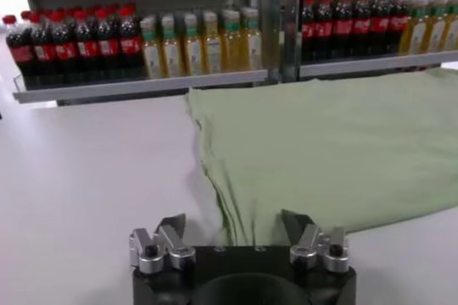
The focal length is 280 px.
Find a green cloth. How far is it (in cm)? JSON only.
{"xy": [359, 152], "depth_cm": 31.4}
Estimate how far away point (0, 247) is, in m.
0.223
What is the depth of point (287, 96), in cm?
49.9
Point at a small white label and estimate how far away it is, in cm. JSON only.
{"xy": [255, 63], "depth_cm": 100.9}
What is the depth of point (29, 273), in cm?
20.0
